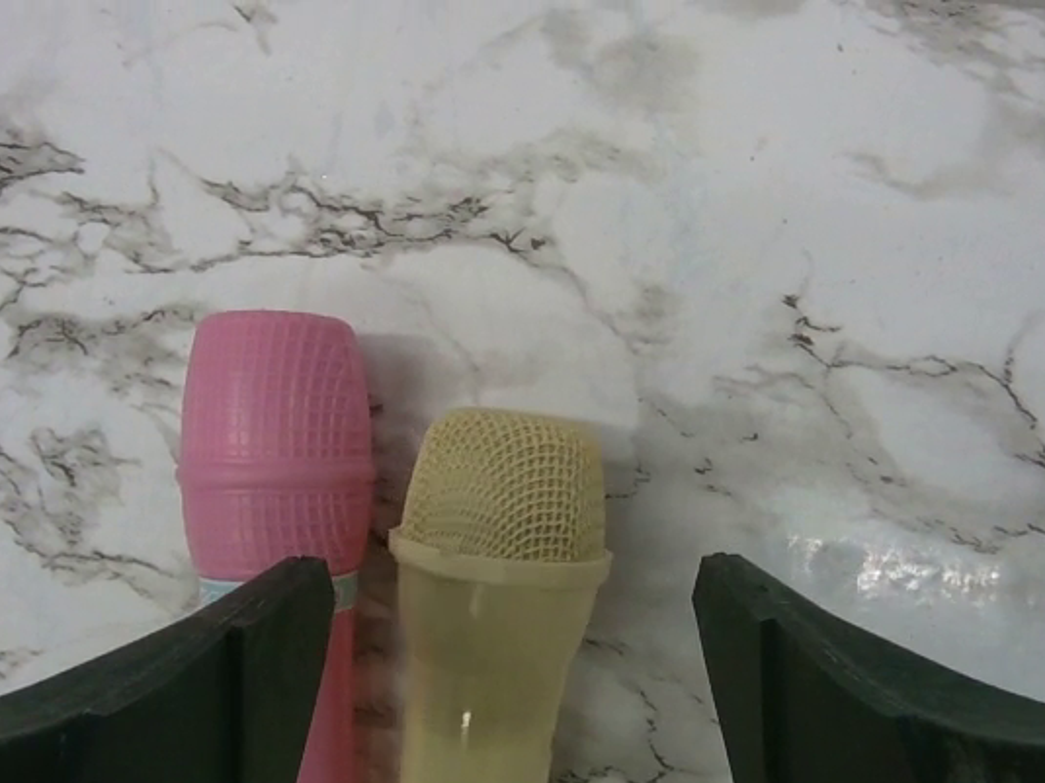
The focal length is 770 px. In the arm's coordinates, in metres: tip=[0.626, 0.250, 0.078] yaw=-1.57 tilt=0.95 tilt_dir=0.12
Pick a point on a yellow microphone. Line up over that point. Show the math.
Yellow microphone: pixel (497, 541)
Spot straight below the gripper: (517, 572)
Offset right in the image ≈ -0.004 m
Offset up in the image ≈ 0.006 m
Image right, in the arm's axes = (cos(yaw), sin(yaw)) = (cos(-1.57), sin(-1.57)) = (0.001, -1.000)
Image up, in the arm's axes = (-sin(yaw), cos(yaw)) = (1.000, 0.001)
Move = offset right × image right + offset up × image up = -0.004 × (0.001, -1.000) + 0.006 × (1.000, 0.001) = (0.006, 0.004) m
New position = tip + move = (0.626, 0.250) + (0.006, 0.004) = (0.632, 0.254) m
Length of the move = √(0.006² + 0.004²) = 0.007 m
Already lined up (within 0.02 m)? 0.007 < 0.02, so yes
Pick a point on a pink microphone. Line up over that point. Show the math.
Pink microphone: pixel (276, 469)
Spot straight below the gripper: (517, 572)
Offset right in the image ≈ -0.054 m
Offset up in the image ≈ 0.022 m
Image right, in the arm's axes = (cos(yaw), sin(yaw)) = (cos(-1.57), sin(-1.57)) = (0.001, -1.000)
Image up, in the arm's axes = (-sin(yaw), cos(yaw)) = (1.000, 0.001)
Move = offset right × image right + offset up × image up = -0.054 × (0.001, -1.000) + 0.022 × (1.000, 0.001) = (0.022, 0.054) m
New position = tip + move = (0.626, 0.250) + (0.022, 0.054) = (0.648, 0.304) m
Length of the move = √(0.022² + 0.054²) = 0.058 m
Already lined up (within 0.02 m)? 0.058 ≥ 0.02, so no
